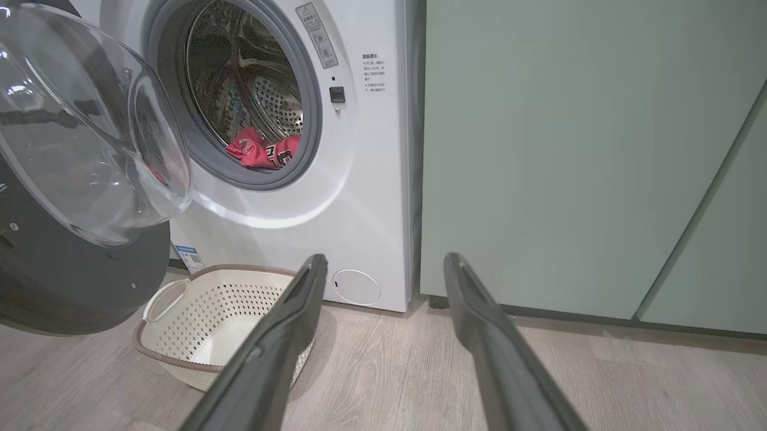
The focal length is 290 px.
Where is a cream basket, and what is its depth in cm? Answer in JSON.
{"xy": [204, 312], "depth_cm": 68.9}
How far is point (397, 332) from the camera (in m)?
0.70
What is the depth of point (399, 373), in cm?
61.1
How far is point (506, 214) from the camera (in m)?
0.51
